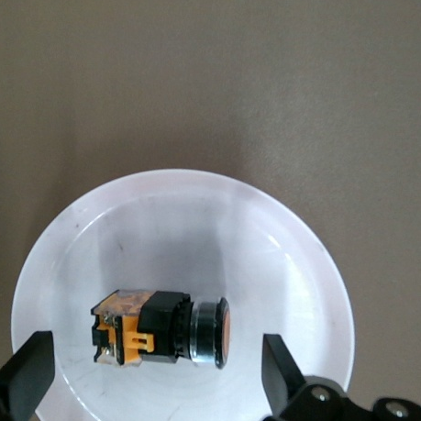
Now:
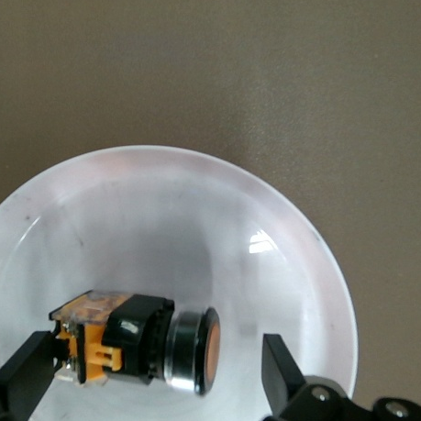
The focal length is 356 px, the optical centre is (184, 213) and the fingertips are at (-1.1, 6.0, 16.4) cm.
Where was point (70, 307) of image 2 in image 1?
[106, 304]
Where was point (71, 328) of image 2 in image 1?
[109, 320]
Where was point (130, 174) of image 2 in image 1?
[160, 193]
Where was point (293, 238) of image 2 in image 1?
[300, 248]
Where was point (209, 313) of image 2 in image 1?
[222, 302]
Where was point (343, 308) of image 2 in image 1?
[343, 309]
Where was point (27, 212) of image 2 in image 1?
[78, 221]
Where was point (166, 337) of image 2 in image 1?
[190, 323]
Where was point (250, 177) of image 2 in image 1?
[265, 197]
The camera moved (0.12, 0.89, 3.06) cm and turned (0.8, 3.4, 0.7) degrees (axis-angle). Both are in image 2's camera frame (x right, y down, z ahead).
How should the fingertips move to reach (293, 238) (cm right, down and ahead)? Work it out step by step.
Match in image 1: (300, 248)
Lens distortion: small
Corrected for the turn = (300, 248) rotated by (-0.8, -3.4, -0.7) degrees = (278, 251)
Disparity in x = 278 - 293 = -15 px
Pixels from centre = 278 - 184 = 94 px
Depth = (focal length * move right - pixels from centre * move ahead) / disparity = (356 * 0.12 - 94 * 3.06) / (-15) = (42.72 - 287.64) / (-15) = -244.92 / (-15) = 16.3 cm
Right of the camera = (x - centre x) * depth / focal length = (293 - 184) * 16.3 / 356 = 5.0 cm
Down from the camera = (y - centre y) * depth / focal length = (238 - 213) * 16.3 / 356 = 1.1 cm
From the fingertips = (right, down, depth) - fingertips = (5.0, 1.1, 16.3) - (-1.1, 6.0, 16.4) = (6.1, -4.9, -0.1) cm
Would closing now pinch that exact spot? no
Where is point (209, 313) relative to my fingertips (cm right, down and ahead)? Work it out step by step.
Match in image 1: (222, 302)
Lens distortion: small
Corrected for the turn = (222, 302) rotated by (-0.8, -3.4, -0.7) degrees = (202, 307)
Disparity in x = 202 - 209 = -7 px, too small to triangulate
Depth ~ 14.6 cm
Right of the camera = (x - centre x) * depth / focal length = (209 - 184) * 14.6 / 356 = 1.0 cm
Down from the camera = (y - centre y) * depth / focal length = (313 - 213) * 14.6 / 356 = 4.1 cm
From the fingertips = (right, down, depth) - fingertips = (1.0, 4.1, 14.6) - (-1.1, 6.0, 16.4) = (2.1, -1.9, -1.8) cm
Would closing now pinch that exact spot? no
